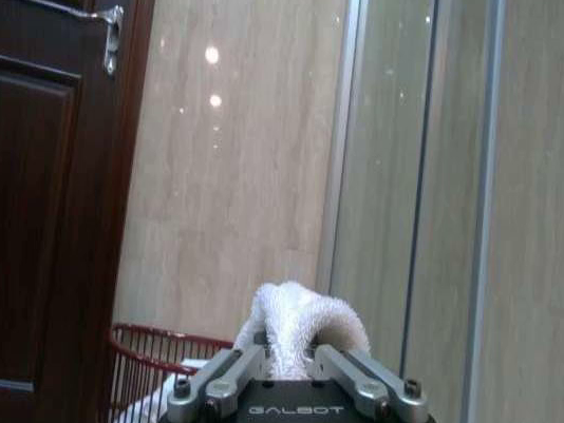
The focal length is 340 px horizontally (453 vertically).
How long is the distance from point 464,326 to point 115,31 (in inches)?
39.14

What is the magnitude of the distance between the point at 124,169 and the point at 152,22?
0.990 feet

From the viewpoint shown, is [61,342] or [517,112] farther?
[517,112]

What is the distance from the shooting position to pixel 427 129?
1.873ft

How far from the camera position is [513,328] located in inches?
39.73

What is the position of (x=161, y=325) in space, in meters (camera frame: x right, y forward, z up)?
(-0.304, 0.841, -0.215)

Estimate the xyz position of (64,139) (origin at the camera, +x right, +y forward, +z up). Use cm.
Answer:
(-59.9, 92.2, 14.9)

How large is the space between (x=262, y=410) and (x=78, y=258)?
957mm

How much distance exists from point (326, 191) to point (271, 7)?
0.408 metres

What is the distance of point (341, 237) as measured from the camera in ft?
2.928

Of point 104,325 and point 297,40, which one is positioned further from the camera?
point 297,40

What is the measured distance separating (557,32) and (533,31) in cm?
8.1

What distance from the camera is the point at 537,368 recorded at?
1010 millimetres

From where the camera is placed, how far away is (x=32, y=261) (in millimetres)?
888

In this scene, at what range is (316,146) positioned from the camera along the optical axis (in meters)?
0.952

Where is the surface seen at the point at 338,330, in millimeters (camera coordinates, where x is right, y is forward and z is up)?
(30, 183, -48)

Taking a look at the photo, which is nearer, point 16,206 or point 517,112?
point 16,206

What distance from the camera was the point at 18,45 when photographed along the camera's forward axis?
3.005ft

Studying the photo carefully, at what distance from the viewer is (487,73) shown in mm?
500

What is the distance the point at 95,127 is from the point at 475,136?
35.99 inches

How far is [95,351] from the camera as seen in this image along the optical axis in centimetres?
79.1
